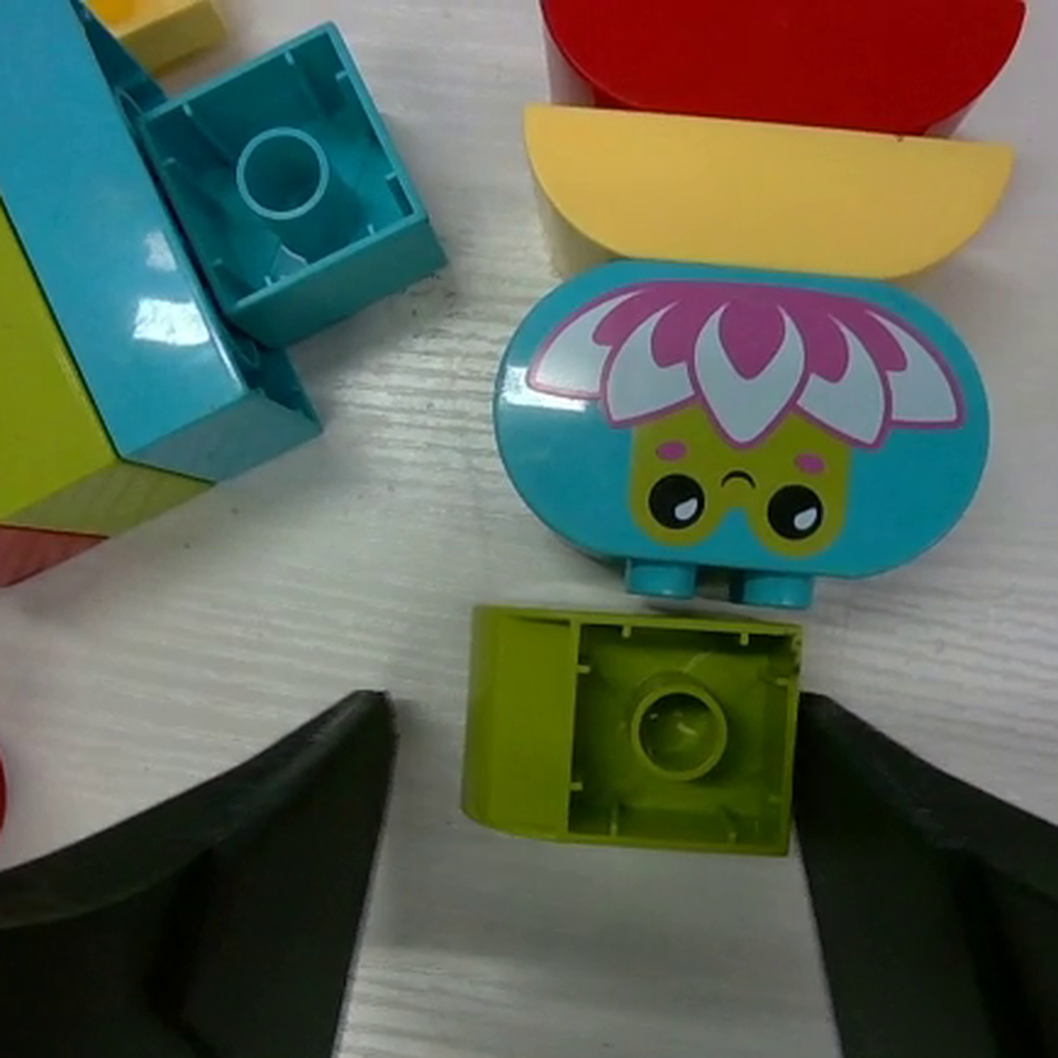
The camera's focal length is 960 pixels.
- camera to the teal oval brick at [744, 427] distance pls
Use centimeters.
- About 12.0 cm from the camera.
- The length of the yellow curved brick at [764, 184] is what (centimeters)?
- Around 5.7 cm, longest side.
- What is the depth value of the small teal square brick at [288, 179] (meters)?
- I'd estimate 0.138 m.
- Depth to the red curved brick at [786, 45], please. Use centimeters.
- Looks like 12.2 cm.
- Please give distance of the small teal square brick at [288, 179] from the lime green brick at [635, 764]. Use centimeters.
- roughly 9.7 cm
